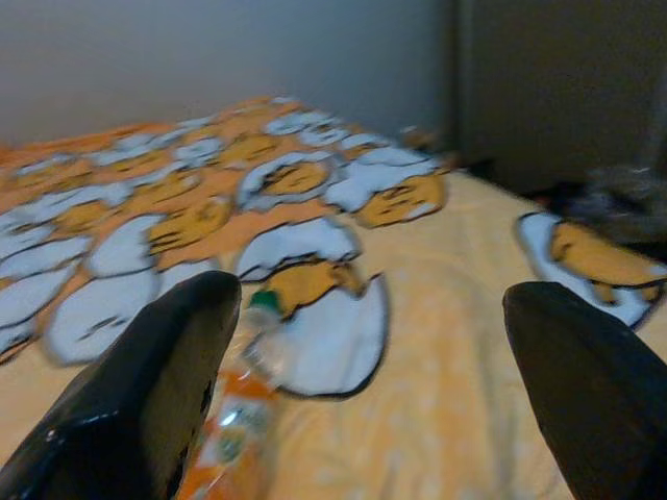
Query: Compare the spot at pixel (496,402) with the spot at pixel (277,164): which one is closer to the camera? Tell me briefly.
Result: The spot at pixel (496,402).
Query: how far away is the spot at pixel (229,157) from the camera in this shot
(in centimetres) Tell me briefly.
Result: About 78.0 cm from the camera.
Query: Does the camera see the spot at pixel (433,429) from a shorter distance than the spot at pixel (115,210)?
Result: Yes.
